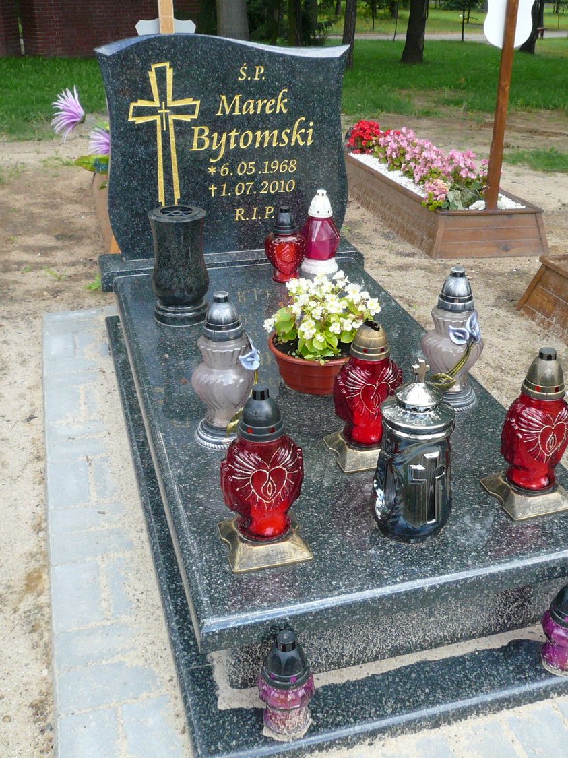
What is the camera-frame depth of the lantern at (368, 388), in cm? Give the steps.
Opposite edges: (384, 329), (340, 468)
Physical size across the view ≈ 30.0 cm
Size in pixels = √((384 − 340)² + (468 − 329)²) = 146 px
Focal length ≈ 820 px
Depth = focal length × physical size / size in pixels = 820 × 30.0 / 146 = 168.5 cm
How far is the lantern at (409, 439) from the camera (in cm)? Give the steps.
Opposite edges: (419, 358), (412, 541)
Physical size across the view ≈ 32.5 cm
Size in pixels = √((419 − 412)² + (541 − 358)²) = 183 px
Depth = focal length × physical size / size in pixels = 820 × 32.5 / 183 = 145.6 cm
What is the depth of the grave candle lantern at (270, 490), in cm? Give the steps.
Opposite edges: (254, 386), (273, 566)
Physical size across the view ≈ 30.6 cm
Size in pixels = √((273 − 254)² + (566 − 386)²) = 181 px
Depth = focal length × physical size / size in pixels = 820 × 30.6 / 181 = 138.6 cm
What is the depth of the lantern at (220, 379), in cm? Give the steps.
Opposite edges: (228, 293), (203, 446)
Physical size across the view ≈ 32.5 cm
Size in pixels = √((228 − 203)² + (446 − 293)²) = 155 px
Depth = focal length × physical size / size in pixels = 820 × 32.5 / 155 = 171.9 cm
